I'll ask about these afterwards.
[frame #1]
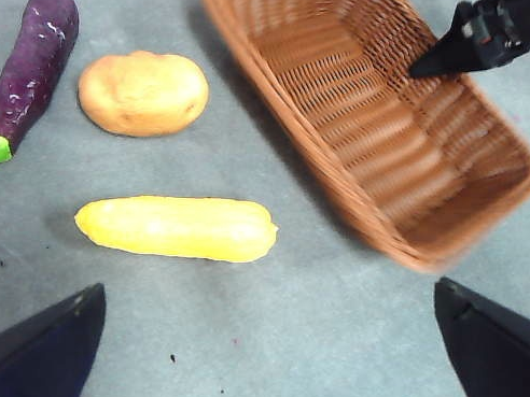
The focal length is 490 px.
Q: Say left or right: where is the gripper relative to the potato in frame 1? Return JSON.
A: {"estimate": "right"}
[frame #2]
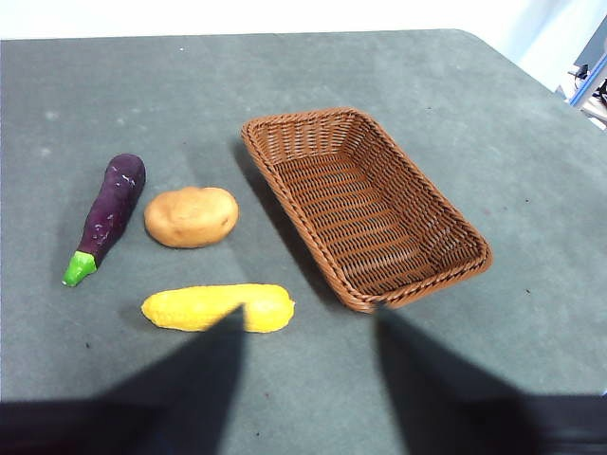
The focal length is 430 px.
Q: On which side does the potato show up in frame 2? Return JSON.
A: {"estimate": "left"}
